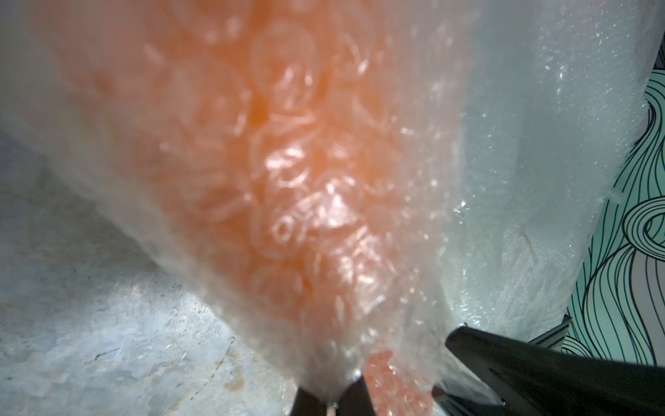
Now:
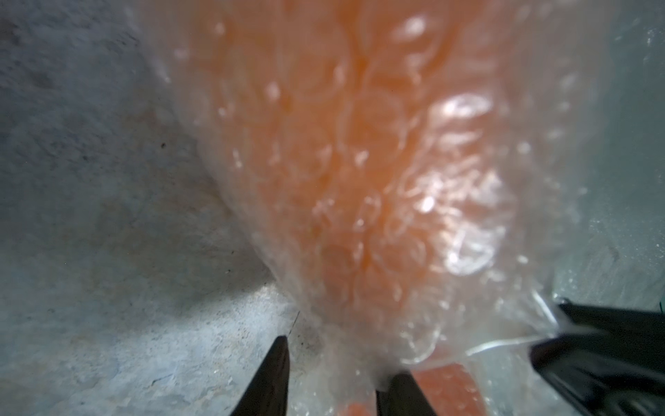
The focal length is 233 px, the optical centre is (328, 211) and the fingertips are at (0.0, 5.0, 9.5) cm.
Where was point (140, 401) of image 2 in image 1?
[80, 377]
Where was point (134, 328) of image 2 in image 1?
[77, 298]
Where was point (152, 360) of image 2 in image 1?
[96, 333]
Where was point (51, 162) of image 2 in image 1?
out of view
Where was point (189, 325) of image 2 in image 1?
[141, 297]
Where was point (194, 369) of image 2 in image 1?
[145, 344]
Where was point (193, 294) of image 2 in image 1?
[146, 264]
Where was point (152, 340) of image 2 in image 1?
[98, 311]
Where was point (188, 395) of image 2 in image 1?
[136, 371]
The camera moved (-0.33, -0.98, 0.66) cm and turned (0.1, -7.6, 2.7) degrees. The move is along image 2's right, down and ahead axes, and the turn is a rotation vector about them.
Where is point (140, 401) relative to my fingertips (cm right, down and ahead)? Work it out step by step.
Match in image 1: (80, 377)
Lens distortion: small
With the camera's turn undone = (80, 377) rotated by (-0.1, 7.6, -2.7) degrees = (145, 368)
Disparity in y = 368 - 401 = -33 px
Pixels from centre = 368 - 211 = 157 px
Depth = (focal length × move down - pixels from centre × move ahead) / disparity = (233 × (-0.98) - 157 × 0.66) / (-33) = (-228.34 - 103.62) / (-33) = -331.96 / (-33) = 10.1 cm
Right of the camera ≈ -8.2 cm
Down from the camera ≈ 7.7 cm
Offset = (right, down, depth) - fingertips = (-8.2, 7.7, 10.1) - (0.0, 5.0, 9.5) = (-8.2, 2.7, 0.6) cm
If I closed now, would that point be between the fingertips? no
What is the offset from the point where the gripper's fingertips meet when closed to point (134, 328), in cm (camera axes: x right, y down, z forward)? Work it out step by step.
Match in image 1: (77, 298)
Lens distortion: small
With the camera's turn undone = (77, 298) rotated by (-0.1, 7.6, -2.7) degrees = (139, 298)
Disparity in y = 298 - 328 = -30 px
Pixels from centre = 298 - 211 = 87 px
Depth = (focal length × move down - pixels from centre × move ahead) / disparity = (233 × (-0.98) - 87 × 0.66) / (-30) = (-228.34 - 57.42) / (-30) = -285.76 / (-30) = 9.5 cm
Right of the camera ≈ -7.9 cm
Down from the camera ≈ 4.5 cm
Offset = (right, down, depth) - fingertips = (-7.9, 4.5, 9.5) - (0.0, 5.0, 9.5) = (-7.9, -0.5, 0.0) cm
If I closed now, would that point be between the fingertips? no
